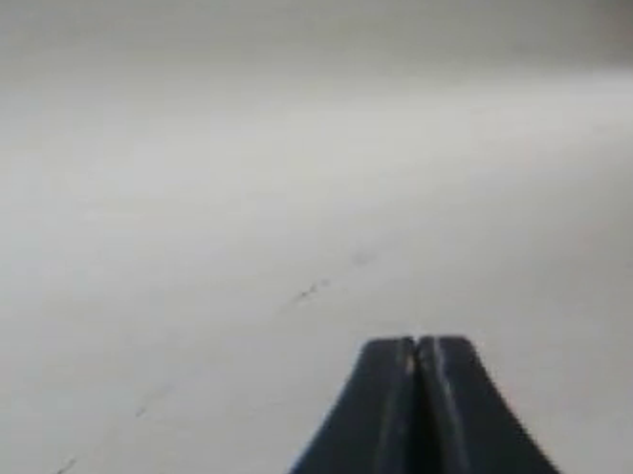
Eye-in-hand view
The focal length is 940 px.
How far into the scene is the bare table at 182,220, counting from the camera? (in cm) Its depth is about 44.4 centimetres.
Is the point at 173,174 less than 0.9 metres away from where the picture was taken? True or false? True
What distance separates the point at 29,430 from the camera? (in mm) Somewhere near 363 millimetres.
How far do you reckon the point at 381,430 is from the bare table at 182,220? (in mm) ~359 millimetres
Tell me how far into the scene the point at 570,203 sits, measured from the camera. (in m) Roughly 0.403 metres from the viewpoint.
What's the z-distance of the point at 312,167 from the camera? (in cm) About 45.9 centimetres from the camera.
